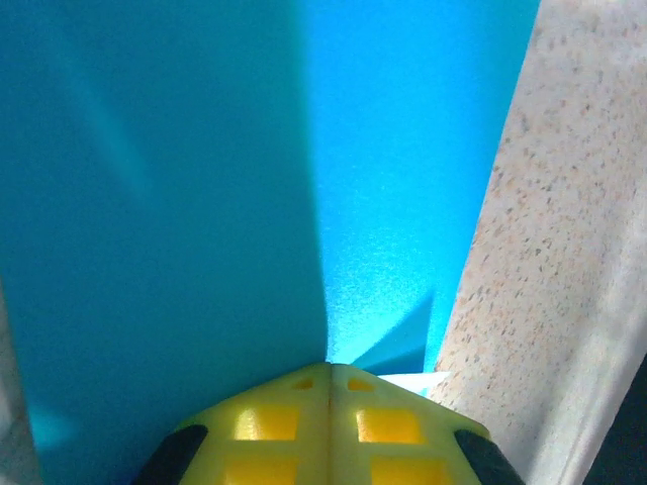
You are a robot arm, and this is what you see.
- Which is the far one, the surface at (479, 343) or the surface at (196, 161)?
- the surface at (479, 343)
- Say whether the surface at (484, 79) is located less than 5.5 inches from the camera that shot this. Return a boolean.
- true
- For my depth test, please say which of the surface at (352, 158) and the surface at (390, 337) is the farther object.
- the surface at (390, 337)
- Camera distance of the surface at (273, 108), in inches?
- 2.7 inches
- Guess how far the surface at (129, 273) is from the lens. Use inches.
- 2.4 inches
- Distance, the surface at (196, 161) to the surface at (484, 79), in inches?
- 3.0 inches
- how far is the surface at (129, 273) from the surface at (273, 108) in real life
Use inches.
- 1.4 inches
